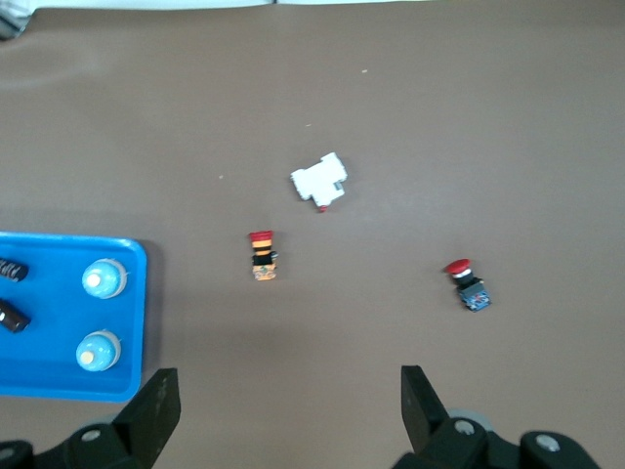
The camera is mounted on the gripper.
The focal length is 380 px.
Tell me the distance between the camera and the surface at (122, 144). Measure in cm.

about 63.3 cm

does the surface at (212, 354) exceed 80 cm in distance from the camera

no

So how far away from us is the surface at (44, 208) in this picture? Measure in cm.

about 63.7 cm

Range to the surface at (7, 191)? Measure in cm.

about 64.0 cm

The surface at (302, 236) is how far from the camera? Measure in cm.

about 62.0 cm

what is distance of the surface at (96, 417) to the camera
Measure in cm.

about 63.2 cm

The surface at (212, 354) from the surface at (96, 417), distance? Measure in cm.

about 22.9 cm

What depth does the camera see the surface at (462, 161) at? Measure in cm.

about 61.0 cm

